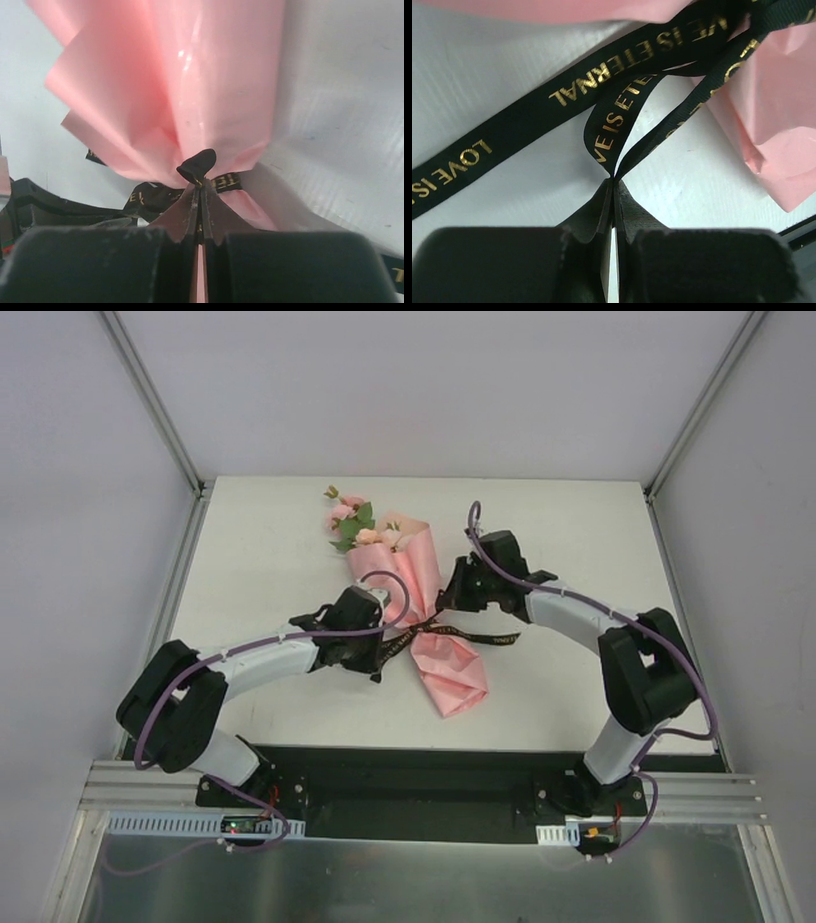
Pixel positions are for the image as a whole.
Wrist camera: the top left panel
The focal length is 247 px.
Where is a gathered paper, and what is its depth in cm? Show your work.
Pixel: (208, 82)
Edges: (54, 93), (274, 93)
Span in the image = 274 - 54 = 220 px
Actual span ≈ 13.5 cm
Depth = focal length · actual span / span in the image = 247 · 13.5 / 220 = 15.2 cm
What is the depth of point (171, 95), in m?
0.146
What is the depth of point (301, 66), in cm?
17.7
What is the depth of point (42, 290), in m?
0.029
